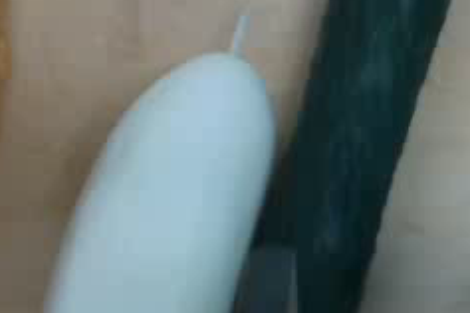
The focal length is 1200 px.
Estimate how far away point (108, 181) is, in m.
0.340
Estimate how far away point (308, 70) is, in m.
0.390
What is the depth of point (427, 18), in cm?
35.6
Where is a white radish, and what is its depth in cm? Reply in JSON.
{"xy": [153, 224], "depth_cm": 33.0}
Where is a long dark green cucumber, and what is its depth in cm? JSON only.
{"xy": [391, 24], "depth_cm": 35.0}
